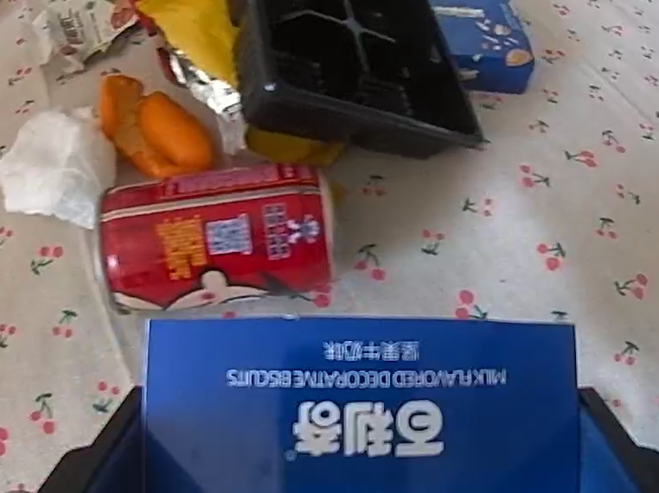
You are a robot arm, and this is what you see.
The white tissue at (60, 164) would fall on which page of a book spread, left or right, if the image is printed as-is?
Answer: Left
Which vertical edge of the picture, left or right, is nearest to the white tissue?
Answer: Left
